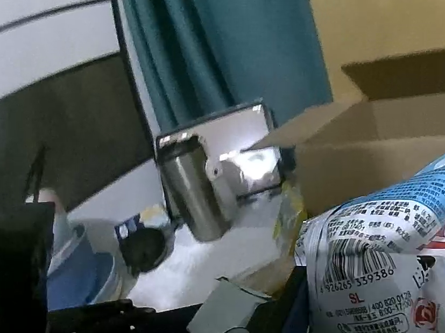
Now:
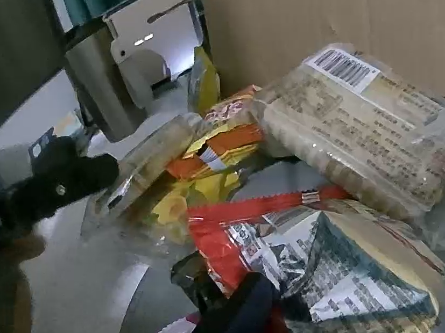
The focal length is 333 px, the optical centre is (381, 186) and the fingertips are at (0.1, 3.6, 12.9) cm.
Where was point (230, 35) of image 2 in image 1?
[317, 186]
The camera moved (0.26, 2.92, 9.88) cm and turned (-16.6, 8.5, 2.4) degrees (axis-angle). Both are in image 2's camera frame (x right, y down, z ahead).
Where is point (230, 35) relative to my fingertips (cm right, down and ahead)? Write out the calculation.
Match in image 1: (317, 186)
Lens distortion: too large to triangulate
Depth ≈ 24.6 cm
Right of the camera ≈ -13.1 cm
Down from the camera ≈ -13.1 cm
From the fingertips = (right, down, depth) - fingertips = (-13.1, -13.1, 24.6) - (0.1, 3.6, 12.9) = (-13.2, -16.7, 11.7) cm
Between the fingers? no
